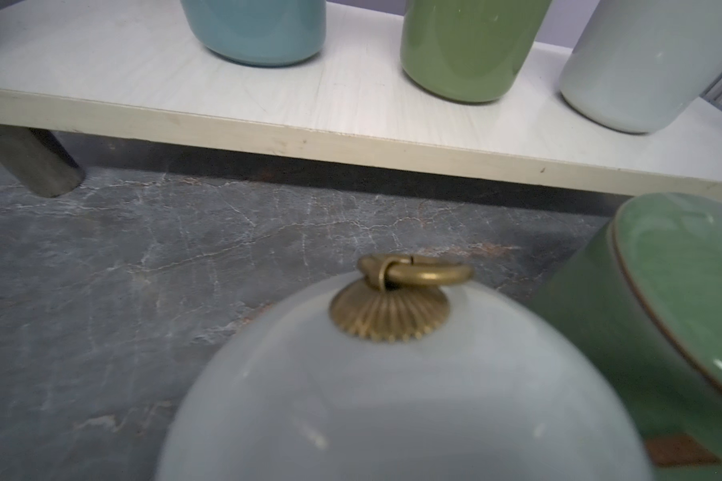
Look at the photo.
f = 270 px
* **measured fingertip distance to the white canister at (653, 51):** 8.0 inches
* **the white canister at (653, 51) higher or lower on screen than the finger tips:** higher
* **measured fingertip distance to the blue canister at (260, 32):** 6.5 inches
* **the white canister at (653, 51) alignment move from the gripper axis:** right: 5.5 inches, up: 4.2 inches
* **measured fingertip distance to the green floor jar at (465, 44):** 6.0 inches
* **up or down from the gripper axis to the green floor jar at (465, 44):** up
